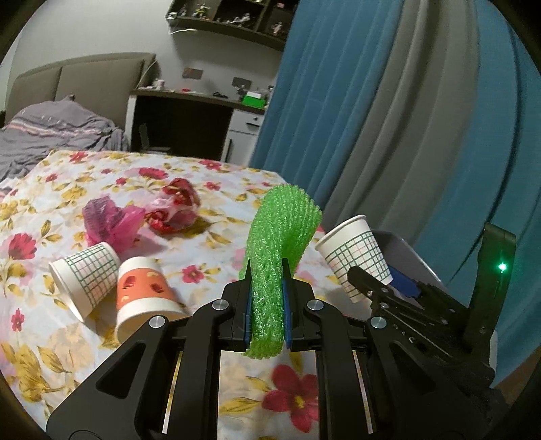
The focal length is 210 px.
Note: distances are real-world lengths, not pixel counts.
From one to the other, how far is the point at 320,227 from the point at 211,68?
1.739m

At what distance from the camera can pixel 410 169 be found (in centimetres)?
43.0

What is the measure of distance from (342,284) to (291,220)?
117 millimetres

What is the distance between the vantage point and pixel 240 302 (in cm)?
8.0

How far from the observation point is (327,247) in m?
0.206

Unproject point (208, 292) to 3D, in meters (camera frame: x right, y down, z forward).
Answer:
(-0.073, 0.094, 0.236)

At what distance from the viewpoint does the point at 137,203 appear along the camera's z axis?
32.5 centimetres

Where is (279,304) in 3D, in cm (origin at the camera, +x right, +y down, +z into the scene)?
(0.5, 3.8, 8.3)

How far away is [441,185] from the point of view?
15.19 inches

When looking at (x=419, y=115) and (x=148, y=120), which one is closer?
(x=419, y=115)

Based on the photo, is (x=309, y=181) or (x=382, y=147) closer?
(x=382, y=147)

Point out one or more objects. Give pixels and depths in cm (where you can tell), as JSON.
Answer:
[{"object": "red wrapper", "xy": [176, 206], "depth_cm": 28.5}, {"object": "green foam net sleeve", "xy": [282, 226]}, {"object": "floral tablecloth", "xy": [202, 176], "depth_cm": 50.2}, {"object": "orange-banded cup", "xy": [145, 290], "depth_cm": 14.3}, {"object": "bed", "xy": [50, 128]}]

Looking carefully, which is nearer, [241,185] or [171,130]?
[241,185]

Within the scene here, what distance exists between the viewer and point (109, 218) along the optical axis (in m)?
0.195

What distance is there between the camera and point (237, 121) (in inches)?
49.74

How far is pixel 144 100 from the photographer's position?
1082 millimetres

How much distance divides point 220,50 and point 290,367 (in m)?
2.022

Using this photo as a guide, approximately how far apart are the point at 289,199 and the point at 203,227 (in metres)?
0.234
